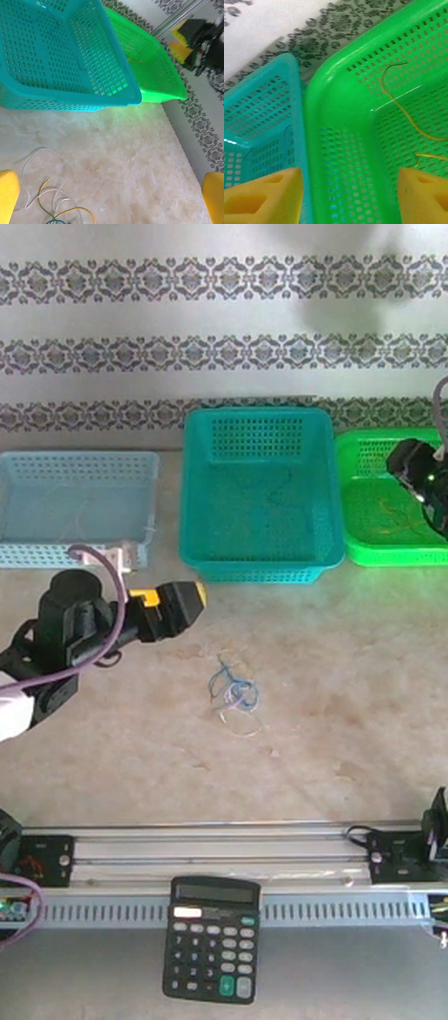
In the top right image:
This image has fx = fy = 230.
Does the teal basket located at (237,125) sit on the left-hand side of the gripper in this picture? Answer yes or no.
yes

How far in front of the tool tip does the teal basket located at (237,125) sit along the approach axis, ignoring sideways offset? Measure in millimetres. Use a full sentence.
Depth-wise, along the approach, the teal basket located at (237,125) lies in front of the fingers by 262 millimetres.

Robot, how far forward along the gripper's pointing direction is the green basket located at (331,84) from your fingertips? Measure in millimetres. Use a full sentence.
Moving straight along its axis, the tool tip reaches the level of the green basket located at (331,84) after 176 millimetres.

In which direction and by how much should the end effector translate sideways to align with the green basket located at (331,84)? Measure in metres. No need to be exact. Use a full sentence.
The arm's lateral step to align the jaws with the green basket located at (331,84) is 0.02 metres to the left.

